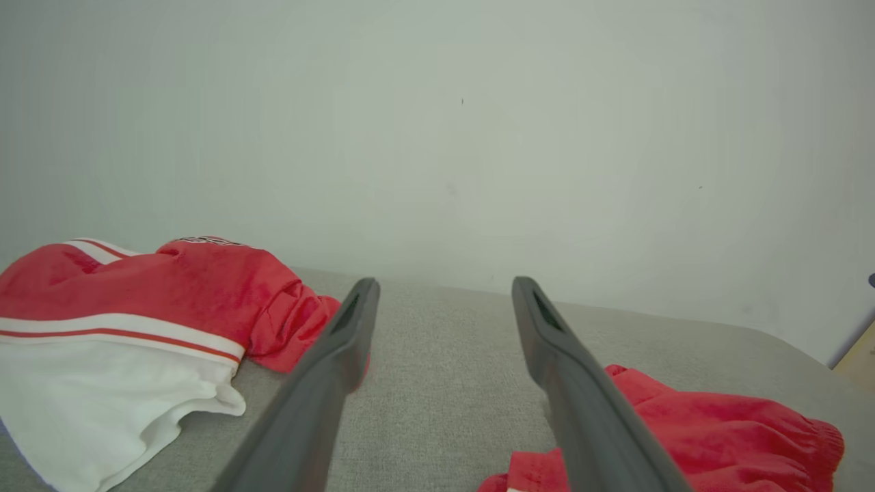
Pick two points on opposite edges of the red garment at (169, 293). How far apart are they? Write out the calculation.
Real size ≈ 7.1 cm
Edges: (163, 348), (175, 240)
Size in pixels = √((175 − 163)² + (348 − 240)²) = 109 px
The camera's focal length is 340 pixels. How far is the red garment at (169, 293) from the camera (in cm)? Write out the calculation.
Distance from the camera = focal length × real size / size in pixels = 340 × 7.1 / 109 = 22.1 cm
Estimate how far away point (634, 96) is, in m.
0.611
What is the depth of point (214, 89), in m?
0.526
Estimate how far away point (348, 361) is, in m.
0.078
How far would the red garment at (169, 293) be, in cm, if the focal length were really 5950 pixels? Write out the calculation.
Distance from the camera = focal length × real size / size in pixels = 5950 × 7.1 / 109 = 387.6 cm
